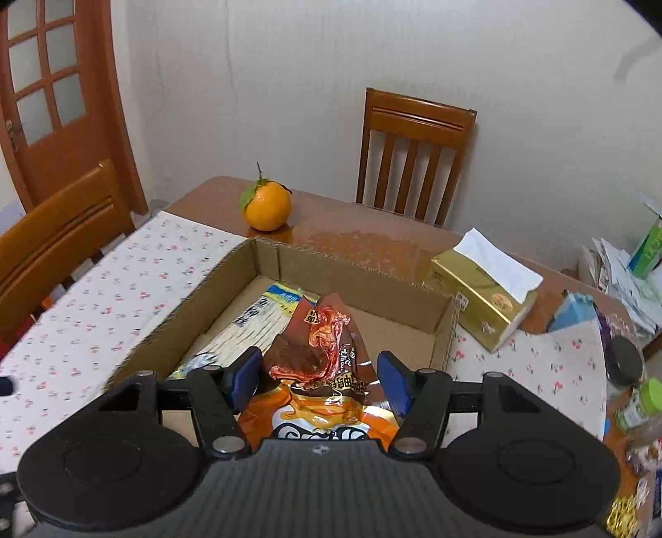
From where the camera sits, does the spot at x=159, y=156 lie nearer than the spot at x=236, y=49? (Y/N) N.
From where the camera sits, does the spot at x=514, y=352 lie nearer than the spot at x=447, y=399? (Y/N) N.
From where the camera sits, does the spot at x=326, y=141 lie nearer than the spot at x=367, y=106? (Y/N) N.
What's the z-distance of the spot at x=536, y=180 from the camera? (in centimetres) ~86.8 centimetres.
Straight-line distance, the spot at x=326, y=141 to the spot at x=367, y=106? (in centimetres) ~26.9 centimetres.
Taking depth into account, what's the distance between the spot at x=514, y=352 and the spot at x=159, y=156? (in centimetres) ~203.5 centimetres.
